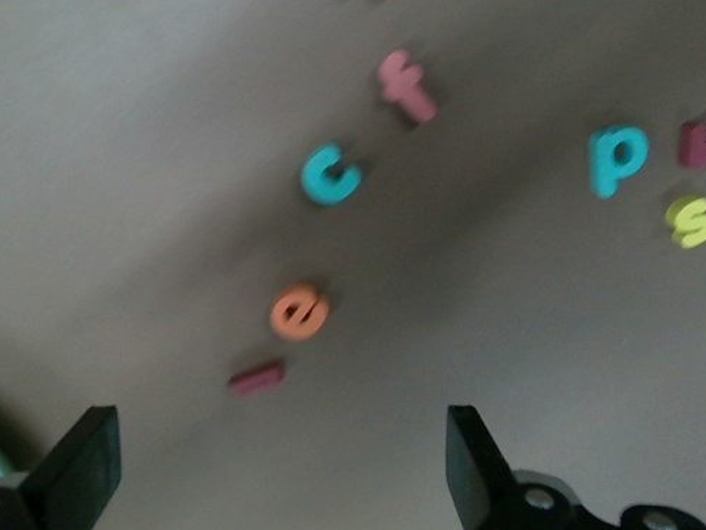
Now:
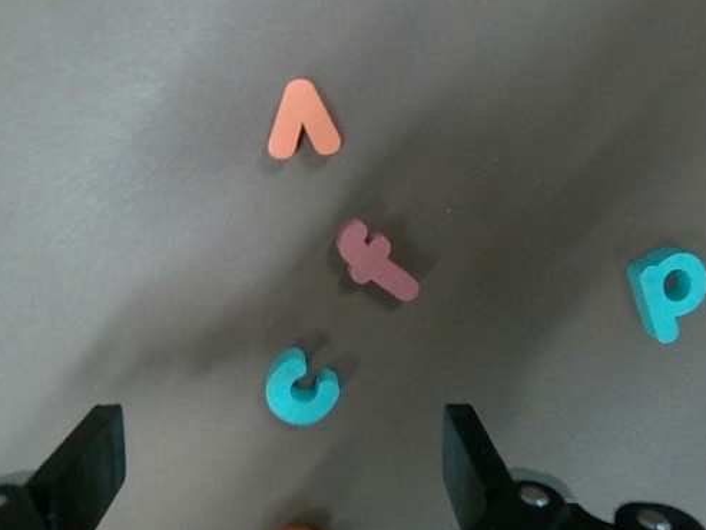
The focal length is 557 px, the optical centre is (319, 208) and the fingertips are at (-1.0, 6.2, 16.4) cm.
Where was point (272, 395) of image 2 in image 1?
[305, 174]
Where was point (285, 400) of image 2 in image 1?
[316, 179]
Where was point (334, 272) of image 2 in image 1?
[373, 89]
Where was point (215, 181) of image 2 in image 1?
[294, 0]
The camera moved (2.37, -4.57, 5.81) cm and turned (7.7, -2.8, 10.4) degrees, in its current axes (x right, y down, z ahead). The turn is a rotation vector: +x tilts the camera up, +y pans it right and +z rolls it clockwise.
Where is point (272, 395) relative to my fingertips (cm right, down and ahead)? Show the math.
Match in image 1: (305, 174)
Lens distortion: small
Without the rotation = (305, 174) rotated by (-7.7, 2.8, -10.4) degrees = (333, 249)
Disparity in y = 249 − 395 = -146 px
Pixels from centre = 249 − 208 = 41 px
Depth = (focal length × move down − pixels from centre × move ahead) ÷ disparity = (557 × (-4.57) − 41 × 5.81) ÷ (-146) = (-2545.49 − 238.21) ÷ (-146) = -2783.7 ÷ (-146) = 19.1 cm
Right of the camera = (x − centre x) × depth ÷ focal length = (272 − 319) × 19.1 ÷ 557 = -1.6 cm
Down from the camera = (y − centre y) × depth ÷ focal length = (395 − 208) × 19.1 ÷ 557 = 6.4 cm
From the fingertips = (right, down, depth) − fingertips = (-1.6, 6.4, 19.1) − (-1.0, 6.2, 16.4) = (-0.6, 0.2, 2.7) cm
Is that point where the fingertips would close? no
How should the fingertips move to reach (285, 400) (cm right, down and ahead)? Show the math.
Match in image 1: (316, 179)
Lens distortion: small
Without the rotation = (316, 179) rotated by (-7.7, 2.8, -10.4) degrees = (345, 252)
Disparity in y = 252 − 400 = -148 px
Pixels from centre = 252 − 208 = 44 px
Depth = (focal length × move down − pixels from centre × move ahead) ÷ disparity = (557 × (-4.57) − 44 × 5.81) ÷ (-148) = (-2545.49 − 255.64) ÷ (-148) = -2801.13 ÷ (-148) = 18.9 cm
Right of the camera = (x − centre x) × depth ÷ focal length = (285 − 319) × 18.9 ÷ 557 = -1.2 cm
Down from the camera = (y − centre y) × depth ÷ focal length = (400 − 208) × 18.9 ÷ 557 = 6.5 cm
From the fingertips = (right, down, depth) − fingertips = (-1.2, 6.5, 18.9) − (-1.0, 6.2, 16.4) = (-0.2, 0.3, 2.5) cm
Is that point where the fingertips would close? no
